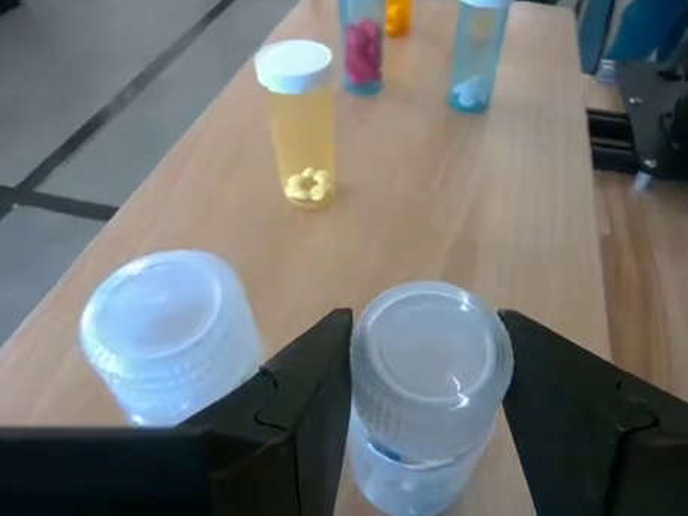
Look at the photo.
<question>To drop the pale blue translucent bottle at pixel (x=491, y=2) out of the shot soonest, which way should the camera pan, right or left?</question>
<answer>left</answer>
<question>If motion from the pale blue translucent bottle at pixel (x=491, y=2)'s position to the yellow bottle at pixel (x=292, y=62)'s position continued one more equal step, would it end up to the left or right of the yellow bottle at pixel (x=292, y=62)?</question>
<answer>left</answer>
